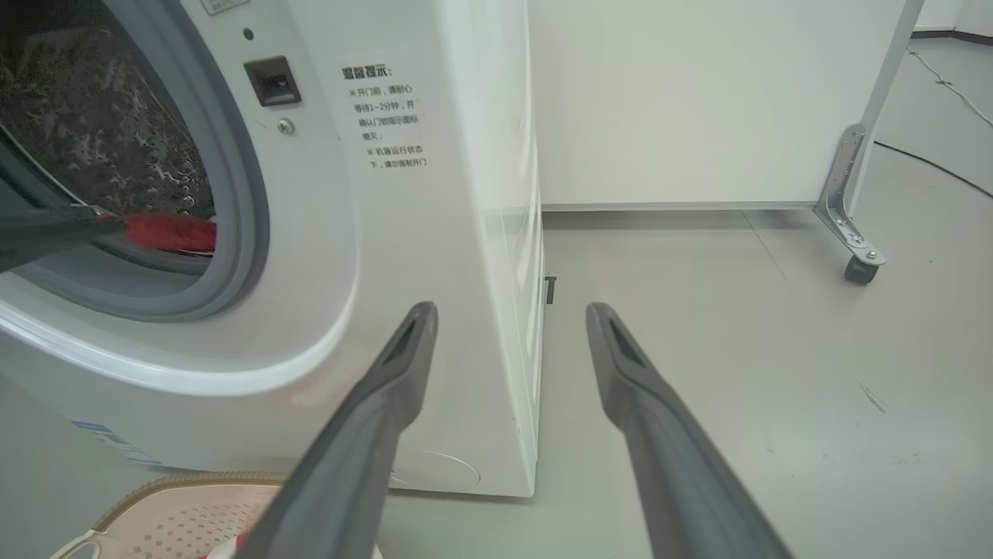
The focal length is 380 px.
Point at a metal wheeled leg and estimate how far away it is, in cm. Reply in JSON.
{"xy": [866, 261], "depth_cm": 59.4}
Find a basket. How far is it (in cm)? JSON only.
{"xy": [177, 517], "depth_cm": 36.5}
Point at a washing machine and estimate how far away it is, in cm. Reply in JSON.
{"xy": [315, 123], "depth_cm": 18.1}
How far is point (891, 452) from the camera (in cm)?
41.5
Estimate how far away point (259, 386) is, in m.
0.314
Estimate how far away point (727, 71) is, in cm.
59.5
